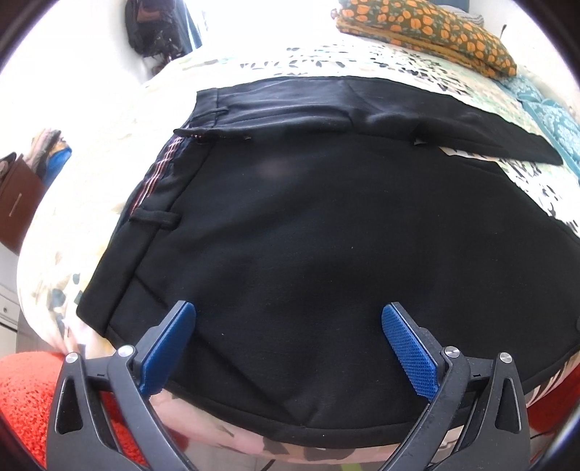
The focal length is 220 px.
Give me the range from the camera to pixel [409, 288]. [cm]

11 cm.

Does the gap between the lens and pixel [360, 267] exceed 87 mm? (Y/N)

Y.

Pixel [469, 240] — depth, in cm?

12 cm.

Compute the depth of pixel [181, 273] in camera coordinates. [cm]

12 cm.

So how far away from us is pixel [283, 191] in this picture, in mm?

148 mm.

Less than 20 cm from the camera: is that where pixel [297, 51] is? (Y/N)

N.

